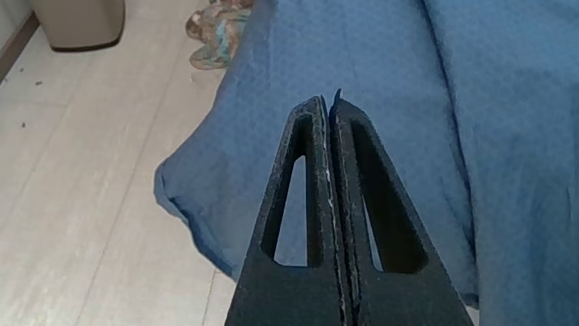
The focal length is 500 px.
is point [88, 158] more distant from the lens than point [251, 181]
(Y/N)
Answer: Y
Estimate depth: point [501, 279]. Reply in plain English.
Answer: The camera's distance to point [501, 279] comes out to 355 millimeters.
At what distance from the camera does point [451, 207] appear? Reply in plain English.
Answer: Point [451, 207] lies at roughly 339 millimeters from the camera.
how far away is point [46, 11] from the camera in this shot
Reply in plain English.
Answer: Along the camera's viewing axis, point [46, 11] is 1060 millimeters out.
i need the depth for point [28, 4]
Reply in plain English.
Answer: Point [28, 4] appears at a camera distance of 1163 millimeters.
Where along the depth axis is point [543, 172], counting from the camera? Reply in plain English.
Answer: The range from the camera to point [543, 172] is 320 millimeters.
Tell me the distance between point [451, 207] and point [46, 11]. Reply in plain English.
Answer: The distance of point [451, 207] from point [46, 11] is about 1028 millimeters.
